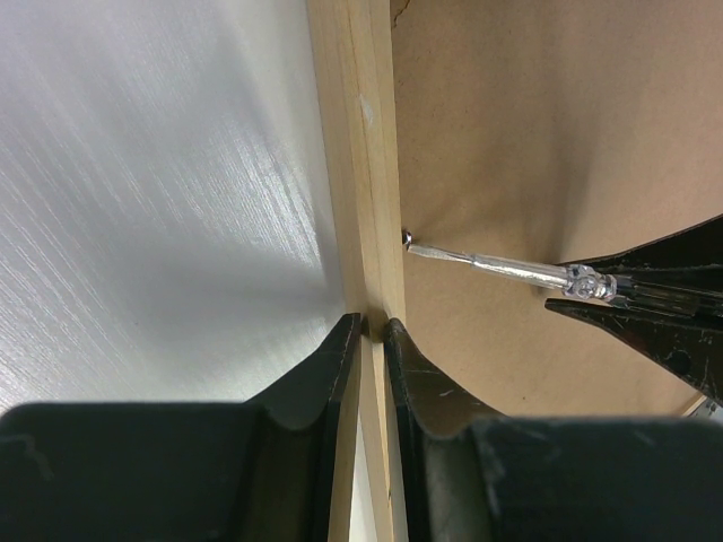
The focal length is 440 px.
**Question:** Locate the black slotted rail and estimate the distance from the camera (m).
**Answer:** I'd need a view that shows the black slotted rail, and this one doesn't.

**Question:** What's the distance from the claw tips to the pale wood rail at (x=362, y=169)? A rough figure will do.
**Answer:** 0.05 metres

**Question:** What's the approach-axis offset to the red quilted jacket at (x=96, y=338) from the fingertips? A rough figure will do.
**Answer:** I can't spot any red quilted jacket.

